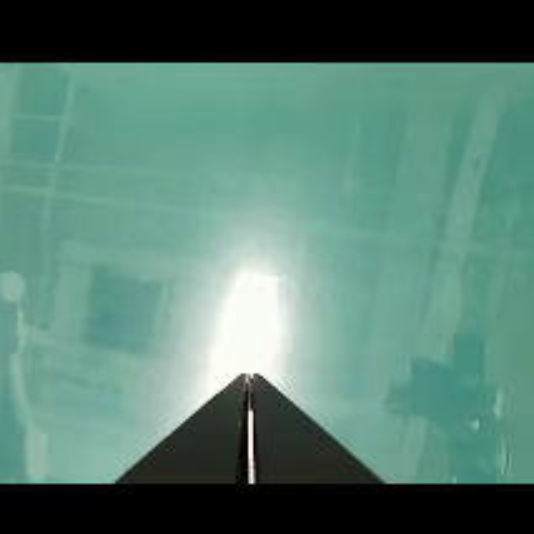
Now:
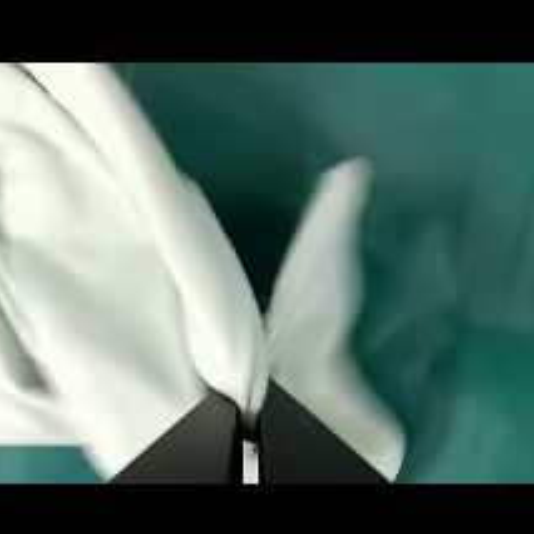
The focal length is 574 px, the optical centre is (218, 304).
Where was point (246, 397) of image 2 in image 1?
moved
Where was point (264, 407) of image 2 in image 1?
on the gripper
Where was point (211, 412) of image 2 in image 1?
on the gripper
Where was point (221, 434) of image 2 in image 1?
on the gripper
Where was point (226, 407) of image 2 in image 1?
on the gripper
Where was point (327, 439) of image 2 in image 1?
on the gripper
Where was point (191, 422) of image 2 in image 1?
on the gripper
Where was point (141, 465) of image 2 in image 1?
on the gripper
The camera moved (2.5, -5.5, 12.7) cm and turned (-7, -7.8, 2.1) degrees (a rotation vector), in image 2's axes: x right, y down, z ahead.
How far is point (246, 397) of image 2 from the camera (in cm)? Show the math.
Same point in image 1: it moved, so can't triangulate
Depth ≈ 14.7 cm
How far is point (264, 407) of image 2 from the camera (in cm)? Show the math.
Same point in image 1: it moves with the camera, so can't triangulate
Depth ≈ 13.8 cm
